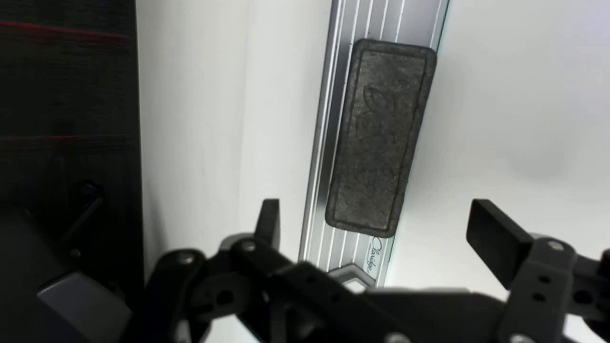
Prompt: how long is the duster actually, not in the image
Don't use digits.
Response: One hundred eighteen millimetres

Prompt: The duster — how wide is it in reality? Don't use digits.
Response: Forty-eight millimetres

